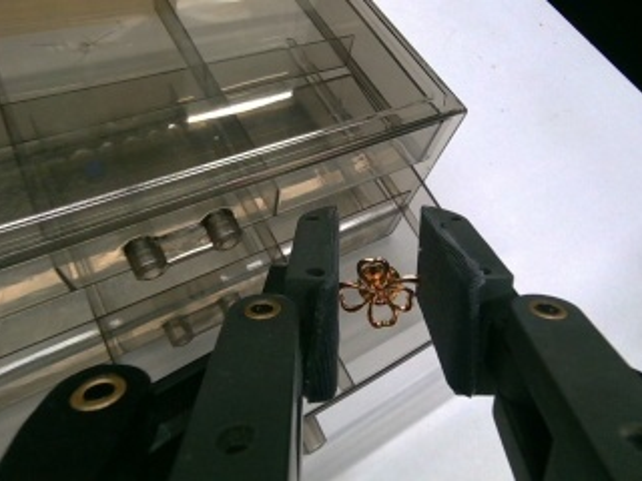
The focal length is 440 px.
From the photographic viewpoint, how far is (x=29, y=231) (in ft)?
0.390

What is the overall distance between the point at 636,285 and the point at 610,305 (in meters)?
0.030

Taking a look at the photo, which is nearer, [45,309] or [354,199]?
[45,309]

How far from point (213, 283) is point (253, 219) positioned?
37mm

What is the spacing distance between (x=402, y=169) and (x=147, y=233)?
0.345ft

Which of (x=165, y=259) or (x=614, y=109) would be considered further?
(x=614, y=109)

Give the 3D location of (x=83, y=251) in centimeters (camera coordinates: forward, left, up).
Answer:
(12.9, 6.8, -0.3)

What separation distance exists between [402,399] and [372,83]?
15.4cm

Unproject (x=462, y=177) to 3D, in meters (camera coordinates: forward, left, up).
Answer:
(0.291, -0.097, 0.043)

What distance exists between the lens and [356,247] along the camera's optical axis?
24.5cm

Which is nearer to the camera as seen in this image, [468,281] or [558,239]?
[468,281]

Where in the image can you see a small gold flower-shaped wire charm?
(380, 291)

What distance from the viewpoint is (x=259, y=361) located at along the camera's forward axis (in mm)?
63

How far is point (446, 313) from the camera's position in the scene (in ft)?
0.294

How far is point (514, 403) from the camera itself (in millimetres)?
73

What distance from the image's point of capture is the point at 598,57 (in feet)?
1.302

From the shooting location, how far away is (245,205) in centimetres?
15.1

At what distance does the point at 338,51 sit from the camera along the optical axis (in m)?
0.218
